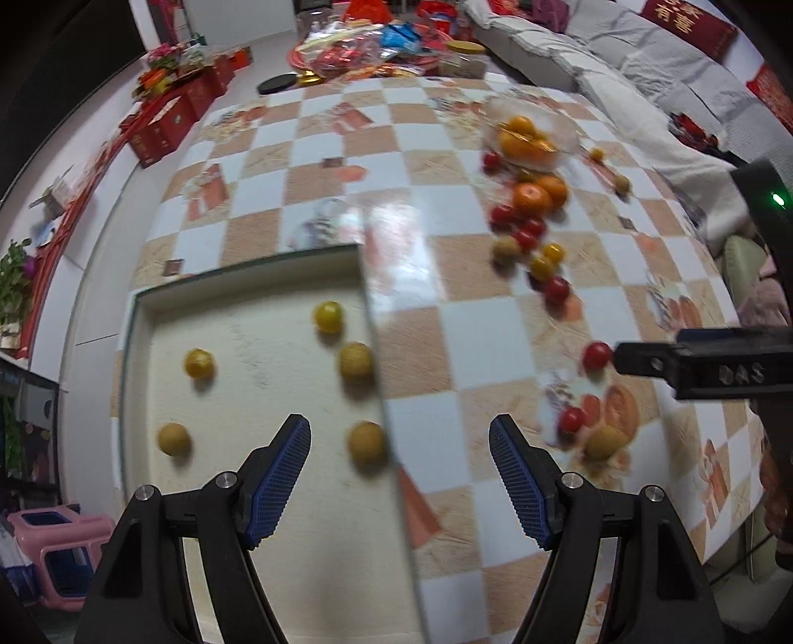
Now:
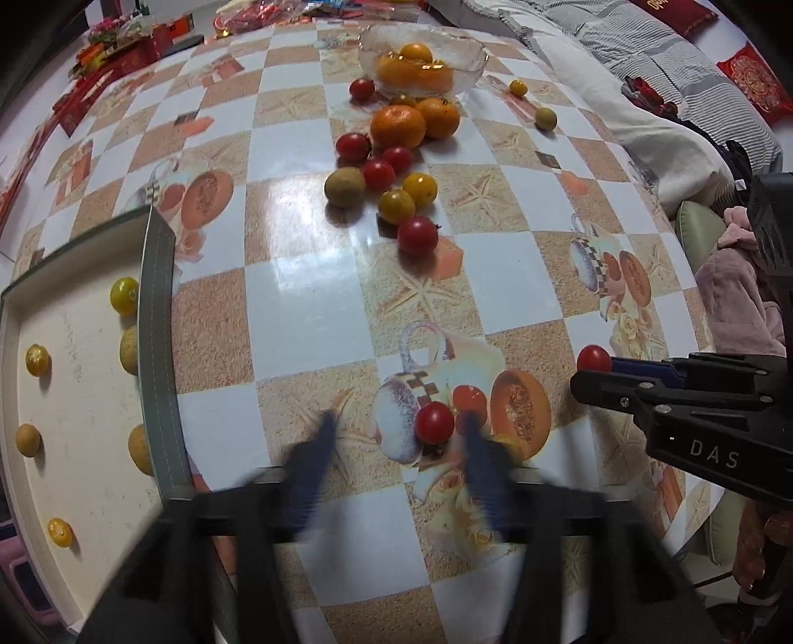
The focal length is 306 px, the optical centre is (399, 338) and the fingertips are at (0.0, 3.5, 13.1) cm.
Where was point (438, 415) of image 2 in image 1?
[574, 414]
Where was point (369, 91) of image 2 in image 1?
[496, 162]
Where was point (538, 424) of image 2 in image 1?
[631, 422]
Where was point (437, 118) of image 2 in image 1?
[556, 195]
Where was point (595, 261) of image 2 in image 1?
[663, 306]
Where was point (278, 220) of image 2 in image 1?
[455, 269]
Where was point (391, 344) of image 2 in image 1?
[545, 365]
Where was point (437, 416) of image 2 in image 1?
[573, 415]
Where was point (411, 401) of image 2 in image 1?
[559, 404]
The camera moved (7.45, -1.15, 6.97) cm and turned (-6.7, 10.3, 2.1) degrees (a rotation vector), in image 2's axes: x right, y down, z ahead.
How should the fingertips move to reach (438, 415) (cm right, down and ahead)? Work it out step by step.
Same point in image 1: (574, 414)
Lens distortion: too large to triangulate
Depth by eye ≈ 13.9 cm
Right of the camera = (x - centre x) * depth / focal length = (438 - 399) * 13.9 / 306 = 1.8 cm
Down from the camera = (y - centre y) * depth / focal length = (415 - 338) * 13.9 / 306 = 3.5 cm
From the fingertips = (right, down, depth) - fingertips = (1.8, 3.5, 13.9) - (0.0, 3.5, 13.1) = (1.8, 0.0, 0.8) cm
Is that point where the fingertips would close? maybe
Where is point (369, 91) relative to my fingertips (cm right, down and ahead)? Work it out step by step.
Same point in image 1: (496, 162)
Lens distortion: too large to triangulate
Depth by eye ≈ 19.8 cm
Right of the camera ≈ -2.5 cm
Down from the camera ≈ -21.1 cm
From the fingertips = (right, down, depth) - fingertips = (-2.5, -21.1, 19.8) - (0.0, 3.5, 13.1) = (-2.5, -24.6, 6.7) cm
Is that point where the fingertips would close? no
